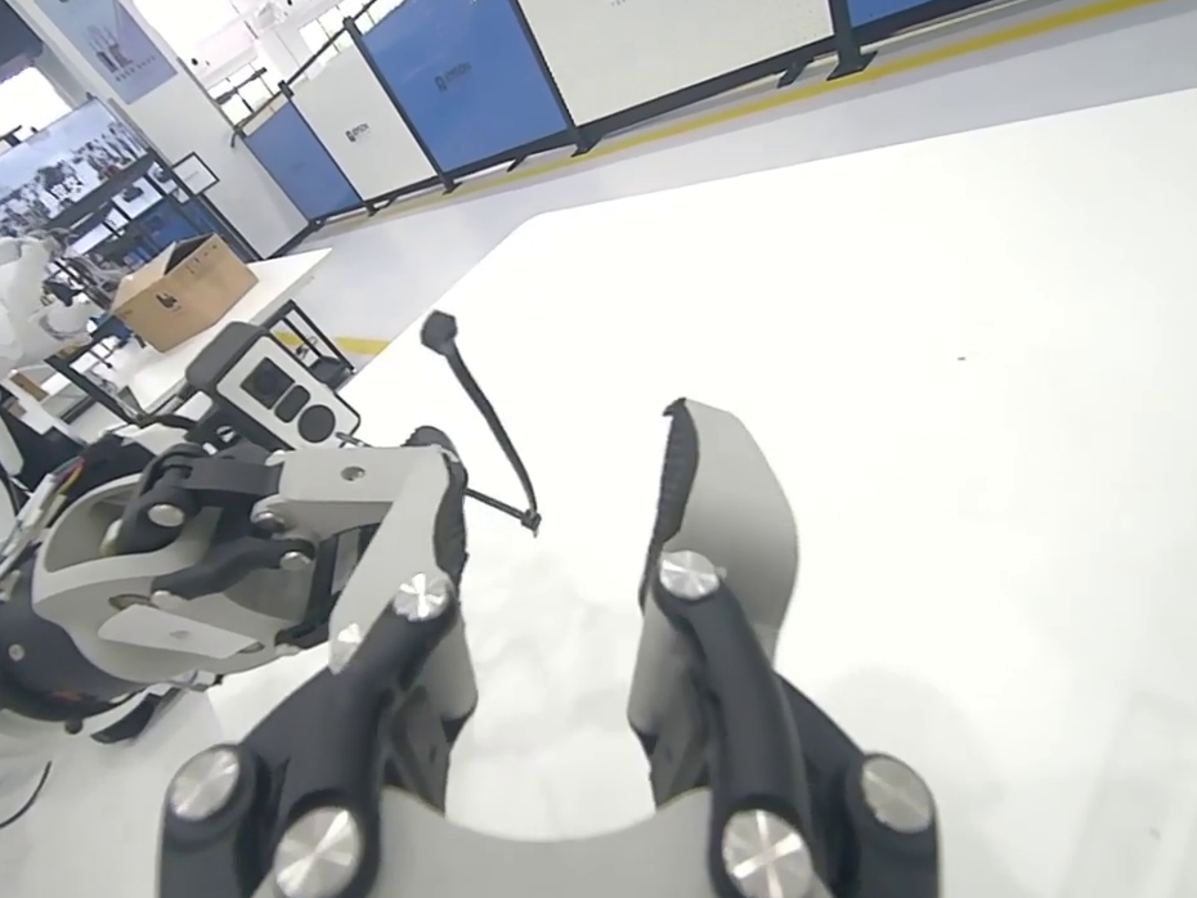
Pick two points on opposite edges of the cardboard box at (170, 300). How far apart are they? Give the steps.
True span ≈ 35.3 cm
Opposite edges: (130, 328), (235, 256)
Span in pixels = √((235 - 130)² + (328 - 256)²) = 127 px
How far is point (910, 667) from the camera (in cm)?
19.4
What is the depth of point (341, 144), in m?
3.726
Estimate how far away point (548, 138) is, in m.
2.877
